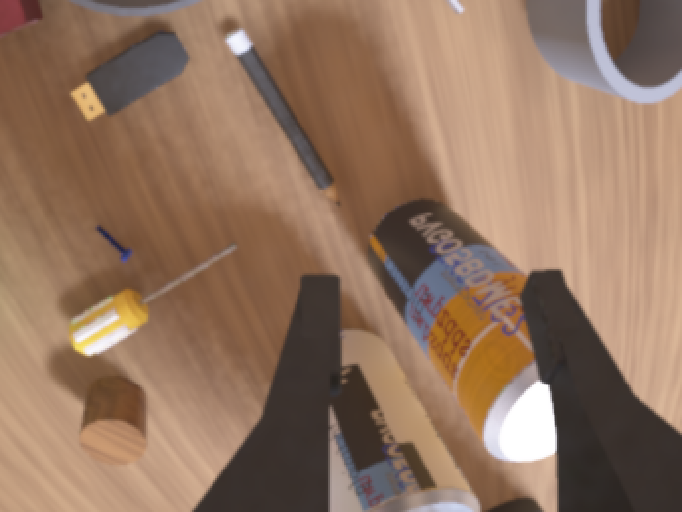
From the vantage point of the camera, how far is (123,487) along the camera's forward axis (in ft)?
1.044

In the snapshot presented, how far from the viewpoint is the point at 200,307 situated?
0.887 feet

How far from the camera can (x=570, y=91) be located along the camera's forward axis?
27.1 cm

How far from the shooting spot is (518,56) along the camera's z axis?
25.3cm

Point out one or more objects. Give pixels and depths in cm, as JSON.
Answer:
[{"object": "bolt", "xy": [123, 252], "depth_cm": 24.1}, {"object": "screwdriver", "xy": [123, 313], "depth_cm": 24.0}, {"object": "plug", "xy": [131, 74], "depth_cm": 20.3}, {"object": "pencil", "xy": [281, 111], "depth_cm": 22.7}, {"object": "can", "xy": [465, 321], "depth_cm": 19.2}]

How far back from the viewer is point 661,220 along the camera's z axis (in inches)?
13.29

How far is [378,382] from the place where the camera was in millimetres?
257

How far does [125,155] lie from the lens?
0.225 metres

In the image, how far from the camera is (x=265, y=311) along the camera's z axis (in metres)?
0.282
